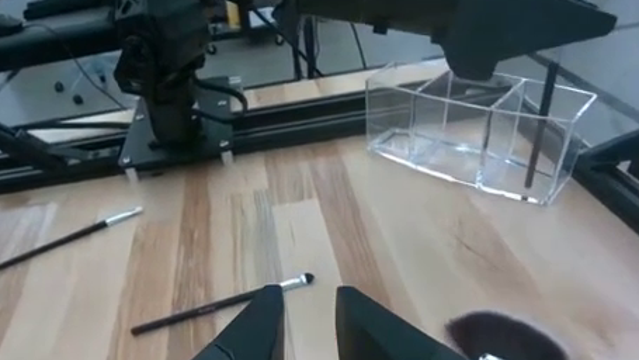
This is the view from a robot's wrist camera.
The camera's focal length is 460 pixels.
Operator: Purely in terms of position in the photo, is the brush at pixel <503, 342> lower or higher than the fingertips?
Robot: Lower
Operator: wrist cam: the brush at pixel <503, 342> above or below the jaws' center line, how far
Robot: 11.5 cm down
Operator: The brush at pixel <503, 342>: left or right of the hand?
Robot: Right
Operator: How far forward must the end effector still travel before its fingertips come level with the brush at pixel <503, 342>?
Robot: 14.5 cm
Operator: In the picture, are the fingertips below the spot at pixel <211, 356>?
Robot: No
